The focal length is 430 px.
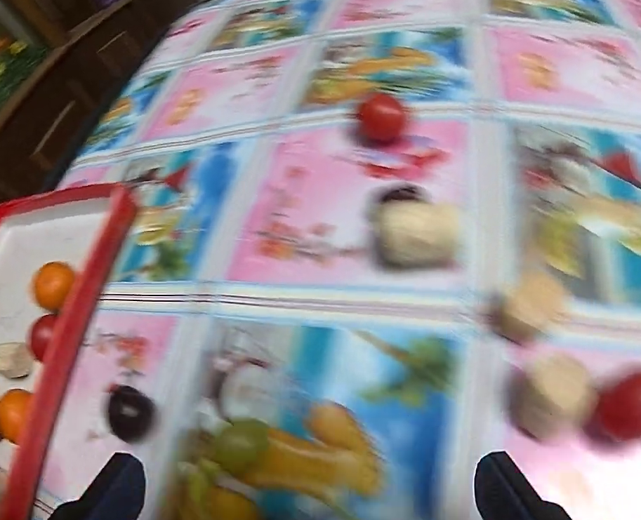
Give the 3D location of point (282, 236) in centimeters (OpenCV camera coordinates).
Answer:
(-2.1, -1.4, 24.0)

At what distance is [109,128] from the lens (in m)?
0.397

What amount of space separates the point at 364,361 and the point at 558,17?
1.175ft

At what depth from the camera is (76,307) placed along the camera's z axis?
0.239 metres

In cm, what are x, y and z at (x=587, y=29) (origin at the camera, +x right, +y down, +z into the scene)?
(22.8, -21.4, 28.6)

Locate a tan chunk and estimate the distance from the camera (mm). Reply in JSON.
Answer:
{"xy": [551, 398], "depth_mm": 127}

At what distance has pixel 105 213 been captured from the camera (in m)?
0.313

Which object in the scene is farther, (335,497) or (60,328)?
(60,328)

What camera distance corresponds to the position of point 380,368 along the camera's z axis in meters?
0.180

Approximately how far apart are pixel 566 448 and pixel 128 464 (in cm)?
15.3

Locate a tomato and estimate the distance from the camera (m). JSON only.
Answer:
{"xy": [631, 401], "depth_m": 0.119}

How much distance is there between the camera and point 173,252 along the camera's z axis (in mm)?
265

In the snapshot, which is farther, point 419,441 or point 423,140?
point 423,140

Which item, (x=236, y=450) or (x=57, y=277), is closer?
(x=236, y=450)

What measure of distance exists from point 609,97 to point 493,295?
7.25 inches

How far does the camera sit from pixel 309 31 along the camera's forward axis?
1.297 feet

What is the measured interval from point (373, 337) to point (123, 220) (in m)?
0.198

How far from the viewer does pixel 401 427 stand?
0.162m

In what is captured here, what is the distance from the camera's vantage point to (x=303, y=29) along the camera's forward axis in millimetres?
403
